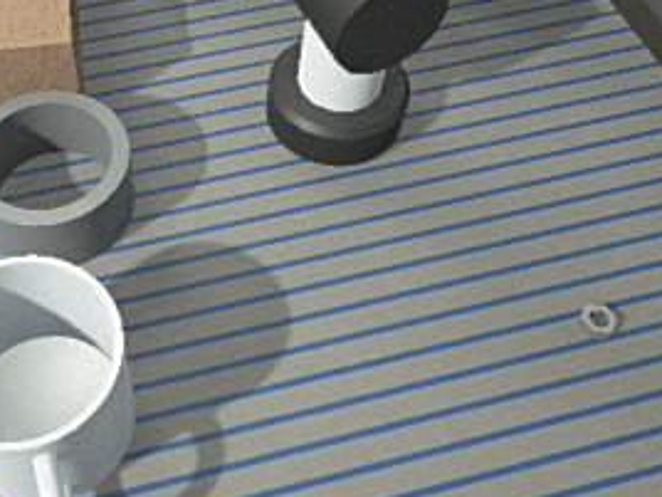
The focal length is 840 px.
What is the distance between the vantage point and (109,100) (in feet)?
1.754

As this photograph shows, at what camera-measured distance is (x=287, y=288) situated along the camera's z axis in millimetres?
481

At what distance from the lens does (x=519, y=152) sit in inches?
21.76

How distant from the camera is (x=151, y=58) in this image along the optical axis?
0.558m

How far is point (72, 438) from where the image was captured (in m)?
0.344
